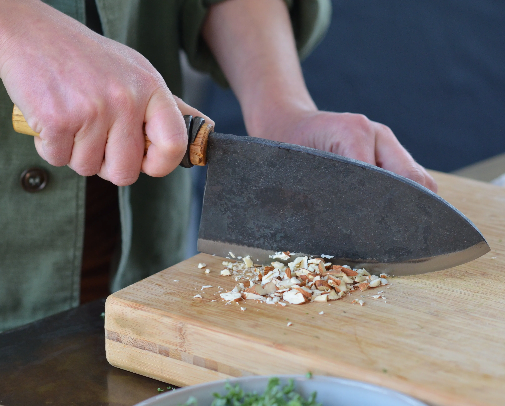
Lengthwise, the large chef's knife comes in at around 33.0 centimetres.
